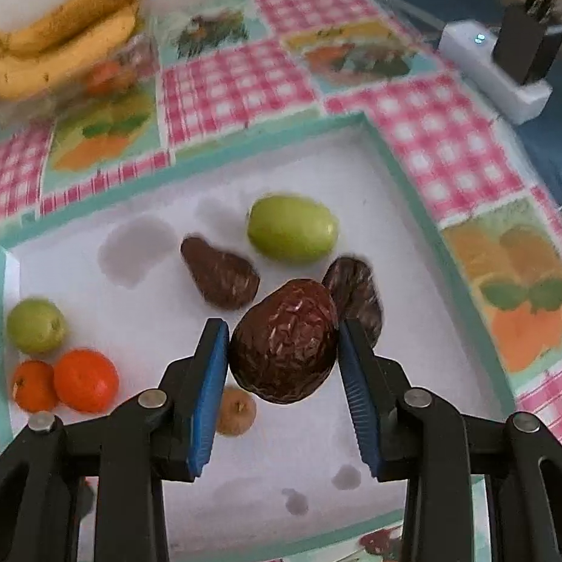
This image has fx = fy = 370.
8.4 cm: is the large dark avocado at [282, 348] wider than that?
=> no
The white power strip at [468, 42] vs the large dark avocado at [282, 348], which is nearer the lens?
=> the large dark avocado
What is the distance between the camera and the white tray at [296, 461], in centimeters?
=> 17.1 cm
